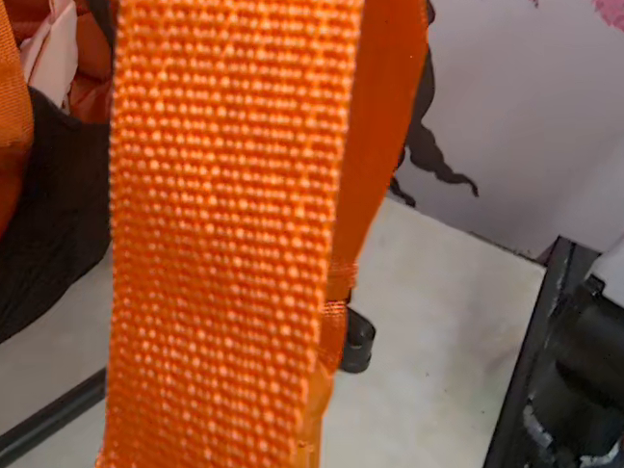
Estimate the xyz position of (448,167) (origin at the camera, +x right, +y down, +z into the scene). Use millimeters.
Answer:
(169, -88, 912)

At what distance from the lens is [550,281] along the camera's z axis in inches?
30.12

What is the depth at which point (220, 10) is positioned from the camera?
0.06 meters

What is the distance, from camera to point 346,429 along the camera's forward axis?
55.0 centimetres

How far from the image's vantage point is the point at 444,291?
0.72 metres

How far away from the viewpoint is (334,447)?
0.53 m

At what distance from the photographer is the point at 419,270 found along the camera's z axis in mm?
735

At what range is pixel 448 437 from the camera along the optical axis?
1.872ft

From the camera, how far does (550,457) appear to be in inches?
22.18

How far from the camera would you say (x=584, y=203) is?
864 mm

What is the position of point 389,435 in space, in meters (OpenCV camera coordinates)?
(0.054, 0.149, 0.557)

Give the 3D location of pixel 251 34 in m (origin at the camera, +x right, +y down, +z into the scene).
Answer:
(-0.007, -0.019, 0.065)
